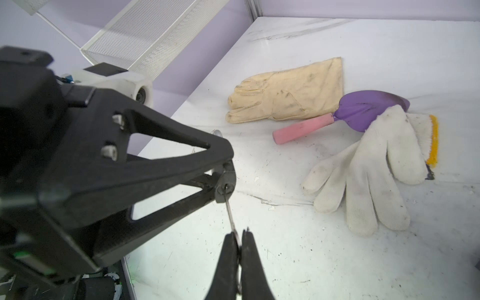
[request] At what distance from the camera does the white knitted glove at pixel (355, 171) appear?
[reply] About 23.2 centimetres from the camera.
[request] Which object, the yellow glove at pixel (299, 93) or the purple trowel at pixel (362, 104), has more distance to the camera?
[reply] The yellow glove lies farther out.
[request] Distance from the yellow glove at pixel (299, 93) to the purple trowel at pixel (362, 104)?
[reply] It's about 11.9 centimetres.
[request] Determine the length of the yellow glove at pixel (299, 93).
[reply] Maybe 23.6 centimetres.
